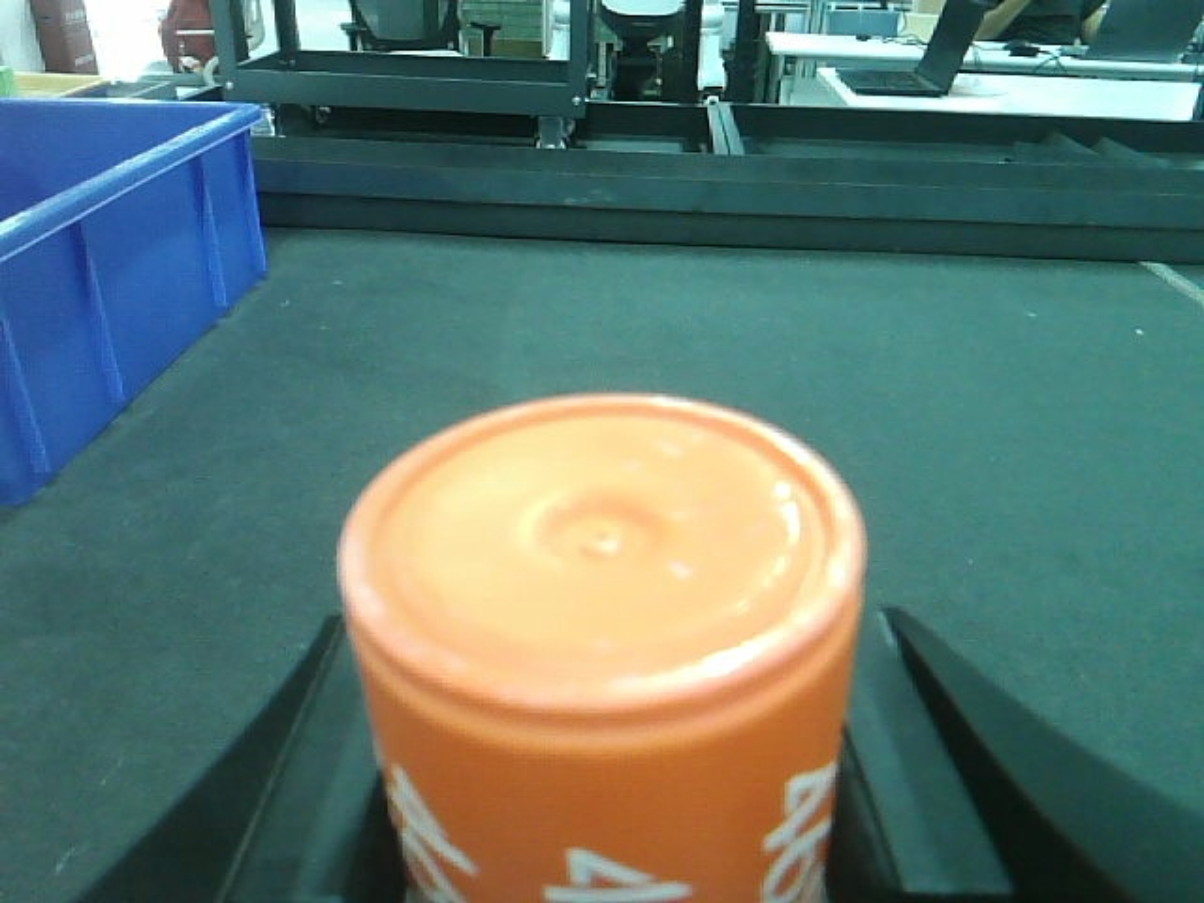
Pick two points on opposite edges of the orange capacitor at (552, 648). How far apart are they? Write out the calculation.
Actual size ≈ 4.1 cm
Endpoints: (354, 648), (855, 648)
Size in pixels = 855 - 354 = 501 px
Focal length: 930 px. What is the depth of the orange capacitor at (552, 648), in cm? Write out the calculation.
Distance = focal length · actual size / size in pixels = 930 · 4.1 / 501 = 7.6 cm
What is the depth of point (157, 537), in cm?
58.4
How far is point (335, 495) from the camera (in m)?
0.628
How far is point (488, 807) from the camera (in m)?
0.074
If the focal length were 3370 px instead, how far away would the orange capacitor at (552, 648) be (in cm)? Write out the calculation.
Distance = focal length · actual size / size in pixels = 3370 · 4.1 / 501 = 27.6 cm
